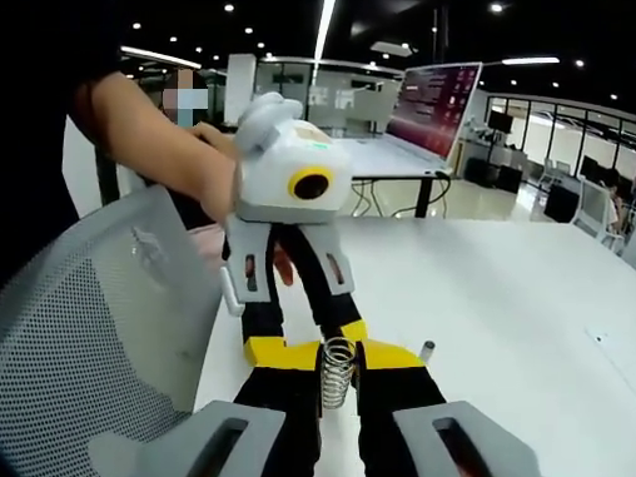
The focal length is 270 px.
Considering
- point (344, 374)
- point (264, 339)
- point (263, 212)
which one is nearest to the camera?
point (344, 374)

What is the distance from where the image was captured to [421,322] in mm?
327

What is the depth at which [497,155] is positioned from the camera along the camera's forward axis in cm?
406.4

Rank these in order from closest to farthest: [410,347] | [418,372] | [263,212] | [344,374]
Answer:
1. [418,372]
2. [344,374]
3. [263,212]
4. [410,347]

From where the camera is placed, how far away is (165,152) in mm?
230

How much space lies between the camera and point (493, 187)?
13.386 feet

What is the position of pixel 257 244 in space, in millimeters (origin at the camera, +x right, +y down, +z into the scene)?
(-42, 4, 179)

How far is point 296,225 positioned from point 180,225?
19.6 centimetres

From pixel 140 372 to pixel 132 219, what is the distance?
157 millimetres

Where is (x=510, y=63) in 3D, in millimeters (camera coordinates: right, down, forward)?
(3548, -3237, 3127)

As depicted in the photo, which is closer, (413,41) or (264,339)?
(264,339)

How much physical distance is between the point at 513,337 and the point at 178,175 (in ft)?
1.547

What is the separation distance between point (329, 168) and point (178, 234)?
0.236 meters

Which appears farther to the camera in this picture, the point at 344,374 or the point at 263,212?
the point at 263,212

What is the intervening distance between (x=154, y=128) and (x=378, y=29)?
5.210 meters

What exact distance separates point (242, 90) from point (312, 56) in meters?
1.714

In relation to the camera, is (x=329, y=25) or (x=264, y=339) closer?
(x=264, y=339)

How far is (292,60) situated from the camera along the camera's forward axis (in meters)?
4.888

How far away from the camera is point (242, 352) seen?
10.64 inches

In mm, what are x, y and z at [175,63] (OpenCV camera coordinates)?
(-3213, -3796, 4284)

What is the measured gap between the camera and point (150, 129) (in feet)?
0.747

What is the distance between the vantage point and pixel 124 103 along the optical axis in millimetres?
217

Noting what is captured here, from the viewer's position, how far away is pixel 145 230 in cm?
25.1
